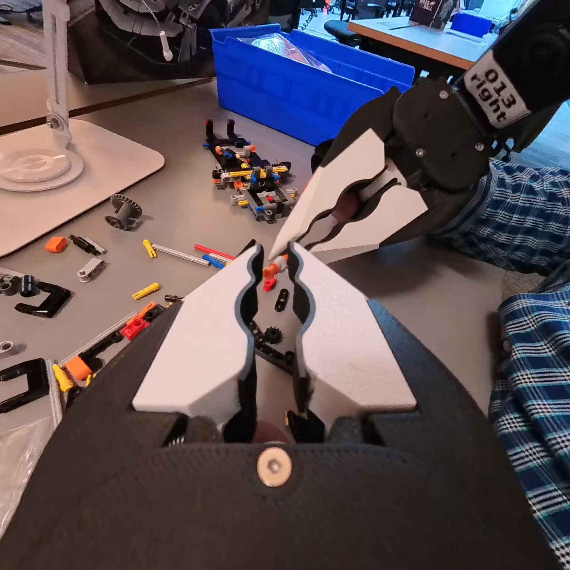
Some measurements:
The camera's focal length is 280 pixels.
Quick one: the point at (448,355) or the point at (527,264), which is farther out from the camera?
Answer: the point at (527,264)
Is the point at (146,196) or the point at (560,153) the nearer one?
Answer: the point at (146,196)
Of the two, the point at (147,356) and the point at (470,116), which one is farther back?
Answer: the point at (470,116)
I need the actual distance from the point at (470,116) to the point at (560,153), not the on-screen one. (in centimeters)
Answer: about 401.4 centimeters
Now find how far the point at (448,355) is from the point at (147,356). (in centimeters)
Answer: about 24.6 centimeters
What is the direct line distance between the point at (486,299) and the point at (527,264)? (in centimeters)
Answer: about 7.6 centimeters
